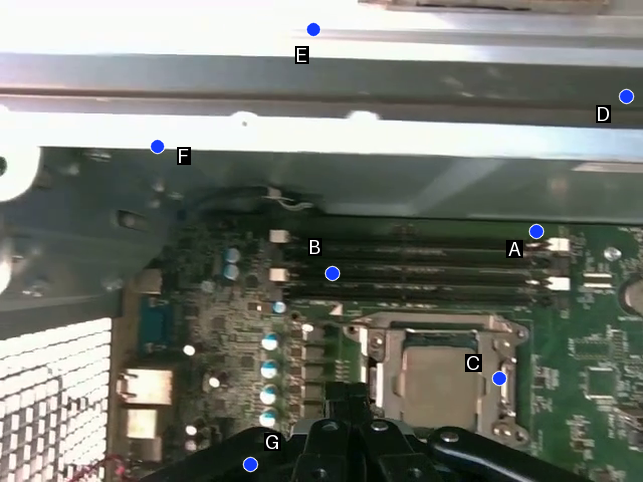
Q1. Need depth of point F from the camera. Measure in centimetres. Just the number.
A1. 7.8

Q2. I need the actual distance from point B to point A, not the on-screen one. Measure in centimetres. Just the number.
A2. 11.7

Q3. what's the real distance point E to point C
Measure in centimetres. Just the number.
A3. 24.0

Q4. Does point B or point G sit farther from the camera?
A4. point B

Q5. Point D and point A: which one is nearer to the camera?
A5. point D

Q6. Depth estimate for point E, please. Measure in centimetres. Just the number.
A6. 26.0

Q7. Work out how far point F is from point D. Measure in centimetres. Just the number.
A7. 9.1

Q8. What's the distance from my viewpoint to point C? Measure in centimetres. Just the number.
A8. 21.4

